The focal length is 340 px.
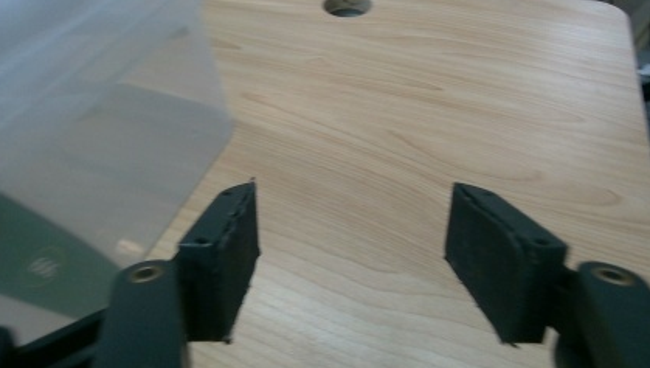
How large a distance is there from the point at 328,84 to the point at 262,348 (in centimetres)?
19.3

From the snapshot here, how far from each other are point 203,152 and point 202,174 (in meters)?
0.014

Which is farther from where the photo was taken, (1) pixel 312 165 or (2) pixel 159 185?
(1) pixel 312 165

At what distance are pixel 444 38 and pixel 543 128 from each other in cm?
12.1

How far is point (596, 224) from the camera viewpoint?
0.188 m

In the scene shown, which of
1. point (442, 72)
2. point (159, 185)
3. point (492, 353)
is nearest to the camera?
point (492, 353)

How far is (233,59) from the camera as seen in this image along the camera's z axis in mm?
289

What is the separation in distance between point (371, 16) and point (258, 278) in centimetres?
27.1

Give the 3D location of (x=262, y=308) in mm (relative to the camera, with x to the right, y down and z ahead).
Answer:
(-31, 62, 167)

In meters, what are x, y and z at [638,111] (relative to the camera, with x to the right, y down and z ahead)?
(0.223, -0.052, 0.239)

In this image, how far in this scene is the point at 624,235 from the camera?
18.4 centimetres

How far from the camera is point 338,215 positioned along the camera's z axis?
0.197 meters

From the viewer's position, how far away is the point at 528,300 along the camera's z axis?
6.9cm

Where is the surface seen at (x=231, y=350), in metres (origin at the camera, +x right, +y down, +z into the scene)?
(-0.044, 0.078, 0.157)

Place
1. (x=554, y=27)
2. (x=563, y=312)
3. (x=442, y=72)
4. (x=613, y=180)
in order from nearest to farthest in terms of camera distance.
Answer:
(x=563, y=312), (x=613, y=180), (x=442, y=72), (x=554, y=27)

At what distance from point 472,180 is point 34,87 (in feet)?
0.695

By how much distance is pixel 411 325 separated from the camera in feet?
0.528

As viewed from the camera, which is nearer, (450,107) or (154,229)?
(154,229)

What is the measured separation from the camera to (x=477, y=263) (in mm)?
85

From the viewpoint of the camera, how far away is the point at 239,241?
3.20 inches

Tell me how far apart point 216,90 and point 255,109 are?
5.2 centimetres

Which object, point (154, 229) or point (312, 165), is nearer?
point (154, 229)

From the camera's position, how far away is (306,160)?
22.2 cm
